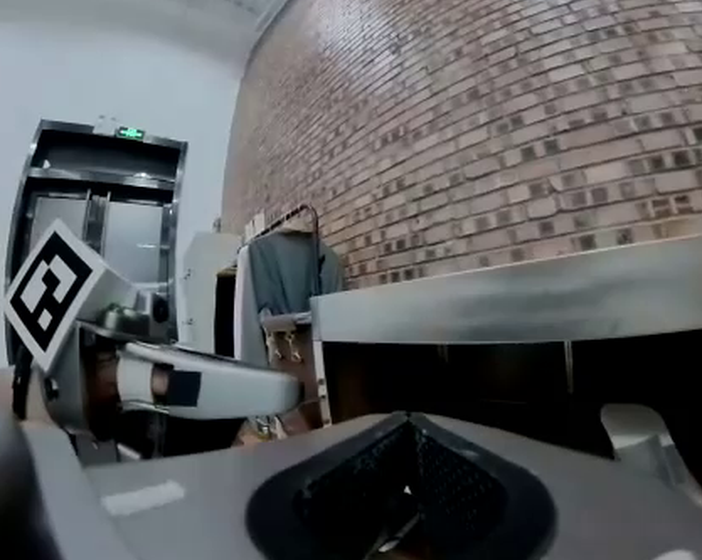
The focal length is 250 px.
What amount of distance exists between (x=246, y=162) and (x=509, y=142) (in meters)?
2.565

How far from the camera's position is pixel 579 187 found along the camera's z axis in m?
0.485

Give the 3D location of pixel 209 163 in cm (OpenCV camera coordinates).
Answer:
(-192.9, -152.1, 318.1)

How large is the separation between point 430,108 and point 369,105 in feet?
1.302

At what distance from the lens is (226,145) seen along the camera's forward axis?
3.336 m

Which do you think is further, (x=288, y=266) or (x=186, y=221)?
(x=186, y=221)

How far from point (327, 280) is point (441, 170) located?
637mm

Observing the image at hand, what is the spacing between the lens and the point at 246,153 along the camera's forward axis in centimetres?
255.3

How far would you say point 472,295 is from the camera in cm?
24.3

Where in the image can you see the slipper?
(647, 453)

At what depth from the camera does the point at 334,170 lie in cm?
132.9

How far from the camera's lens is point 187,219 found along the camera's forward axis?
2983mm

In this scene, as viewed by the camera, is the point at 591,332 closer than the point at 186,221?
Yes

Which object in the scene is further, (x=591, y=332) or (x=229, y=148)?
(x=229, y=148)

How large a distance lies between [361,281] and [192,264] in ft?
6.243

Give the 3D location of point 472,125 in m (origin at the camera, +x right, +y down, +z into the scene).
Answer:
(0.393, -0.549, 0.736)

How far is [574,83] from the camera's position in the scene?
1.514 feet

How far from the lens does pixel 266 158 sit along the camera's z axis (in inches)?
81.94
